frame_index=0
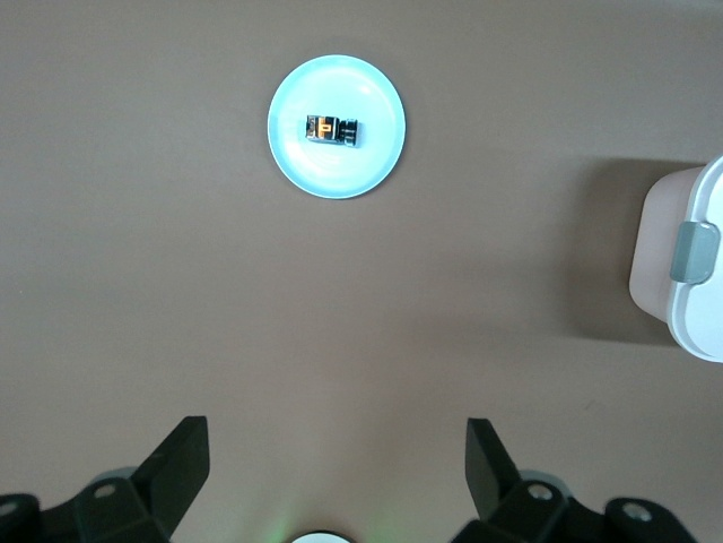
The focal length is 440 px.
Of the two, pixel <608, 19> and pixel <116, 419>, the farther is pixel <116, 419>.
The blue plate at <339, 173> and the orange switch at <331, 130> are 6.0 cm apart.
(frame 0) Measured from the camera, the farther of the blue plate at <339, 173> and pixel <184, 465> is the blue plate at <339, 173>.
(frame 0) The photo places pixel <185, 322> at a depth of 65.9 cm.
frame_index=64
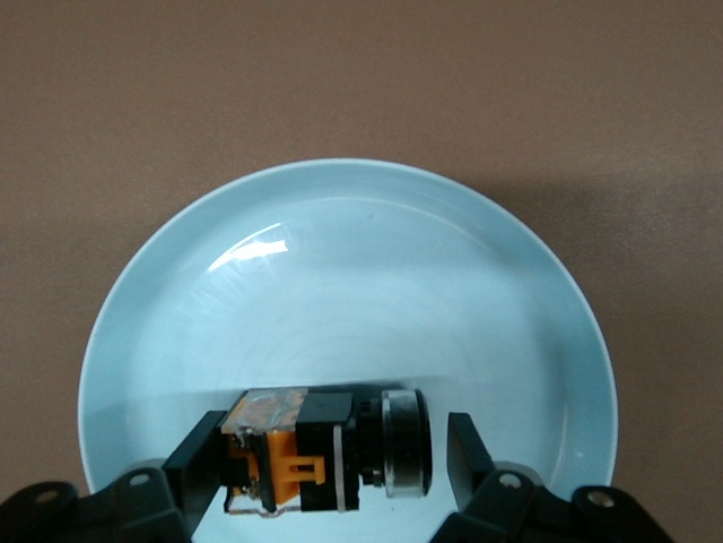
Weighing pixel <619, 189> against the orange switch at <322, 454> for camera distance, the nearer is the orange switch at <322, 454>.
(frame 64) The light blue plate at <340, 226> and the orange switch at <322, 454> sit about 7.5 cm from each other.
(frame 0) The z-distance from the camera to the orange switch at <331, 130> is 57.3 cm.
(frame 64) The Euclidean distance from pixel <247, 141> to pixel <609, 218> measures 13.5 cm.
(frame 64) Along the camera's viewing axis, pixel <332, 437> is 13.5 cm out.
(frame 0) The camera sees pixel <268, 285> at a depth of 64.4 cm.
